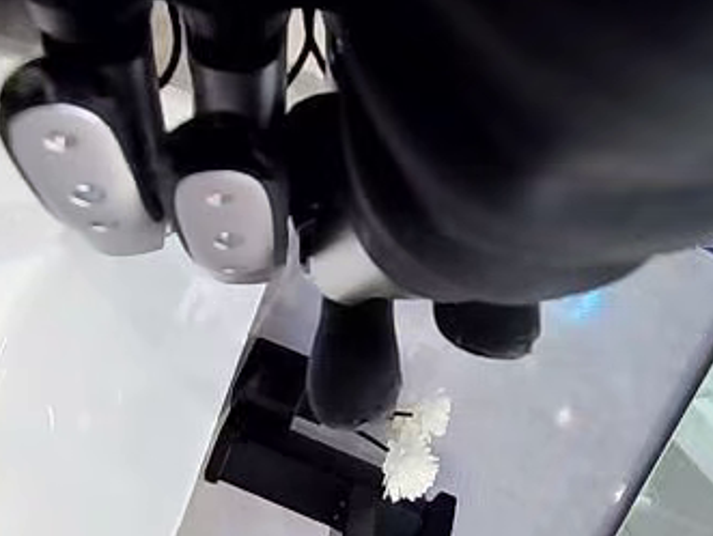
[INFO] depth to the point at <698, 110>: 5.7 centimeters
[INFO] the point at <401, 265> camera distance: 8.8 centimeters
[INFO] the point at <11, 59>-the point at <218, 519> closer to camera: the point at <11, 59>
